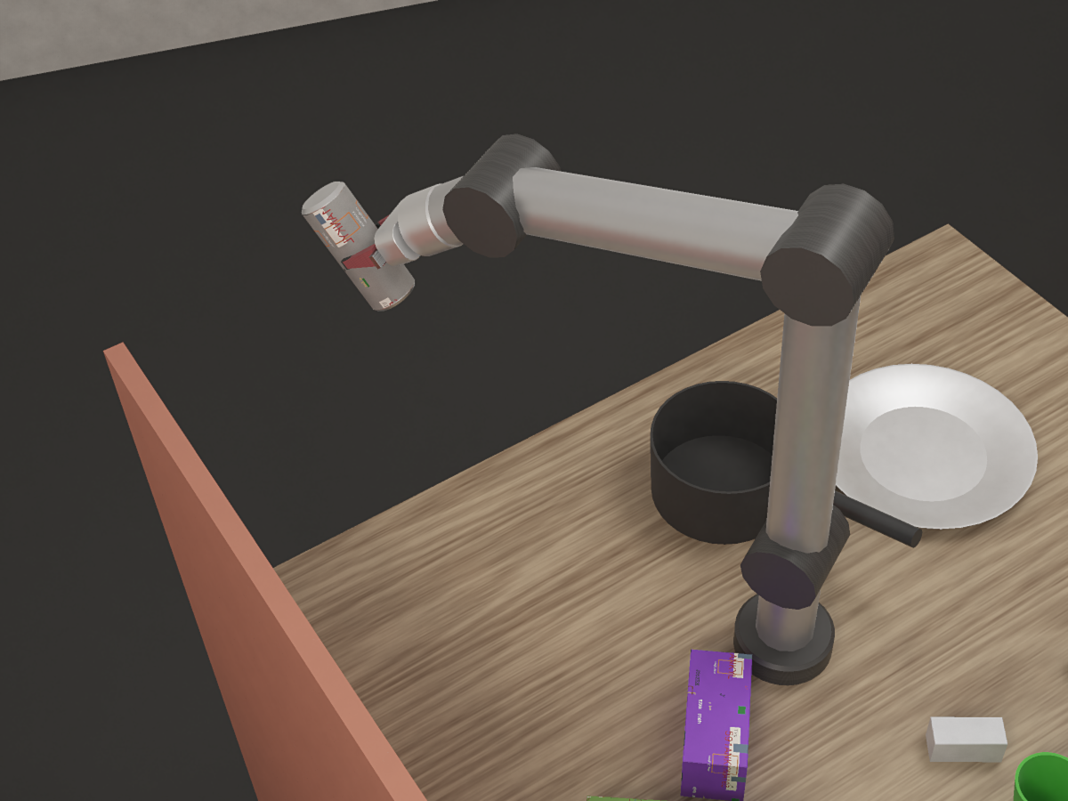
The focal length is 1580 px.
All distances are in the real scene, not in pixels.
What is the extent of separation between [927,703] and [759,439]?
15.19 inches

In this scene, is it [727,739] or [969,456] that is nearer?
[727,739]

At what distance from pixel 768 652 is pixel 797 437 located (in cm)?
33.8

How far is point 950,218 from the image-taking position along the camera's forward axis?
311.5cm

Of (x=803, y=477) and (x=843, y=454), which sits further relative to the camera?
(x=843, y=454)

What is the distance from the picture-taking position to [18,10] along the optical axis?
344.1 cm

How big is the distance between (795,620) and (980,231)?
65.98 inches

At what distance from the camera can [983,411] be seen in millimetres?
1911

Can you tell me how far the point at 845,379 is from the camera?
4.516 ft

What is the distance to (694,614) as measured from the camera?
5.719 feet

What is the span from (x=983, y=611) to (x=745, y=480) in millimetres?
309

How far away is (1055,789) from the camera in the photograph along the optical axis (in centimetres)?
155.1

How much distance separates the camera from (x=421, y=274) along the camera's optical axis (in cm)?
306.6

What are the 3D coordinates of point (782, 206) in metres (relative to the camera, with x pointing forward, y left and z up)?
(3.158, -0.497, 0.387)

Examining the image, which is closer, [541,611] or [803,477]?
[803,477]

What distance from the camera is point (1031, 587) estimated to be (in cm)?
174.9

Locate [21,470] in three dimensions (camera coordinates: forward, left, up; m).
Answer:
(2.767, 0.897, -0.122)
